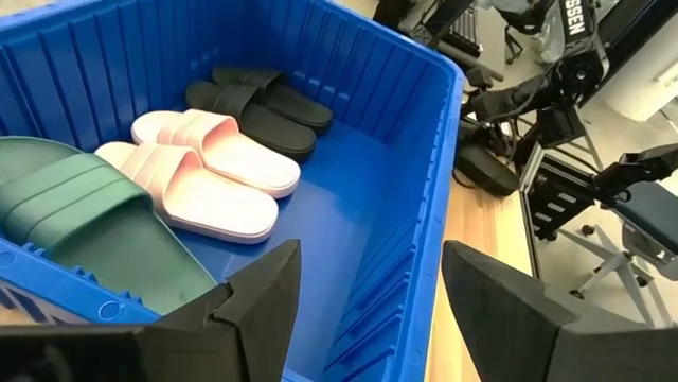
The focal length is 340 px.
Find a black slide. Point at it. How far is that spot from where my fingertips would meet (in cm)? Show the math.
Where the fingertips would meet: at (373, 254), depth ≈ 11.0 cm
Black slide: at (227, 100), depth ≈ 55.0 cm
Forward = object depth - fingertip depth = 55.0 - 11.0 = 44.0 cm
Right of the fingertips ≈ -19.4 cm
Down from the fingertips ≈ -16.9 cm
Total distance = √(forward² + right² + down²) = √(44.0² + (-19.4)² + (-16.9)²) = 51.0 cm
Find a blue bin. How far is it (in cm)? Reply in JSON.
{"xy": [102, 58], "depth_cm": 38.7}
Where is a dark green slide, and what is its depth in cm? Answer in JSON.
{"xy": [76, 210], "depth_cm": 27.2}
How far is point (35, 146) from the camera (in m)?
0.305
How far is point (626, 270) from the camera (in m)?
1.763
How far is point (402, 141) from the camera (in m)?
0.591
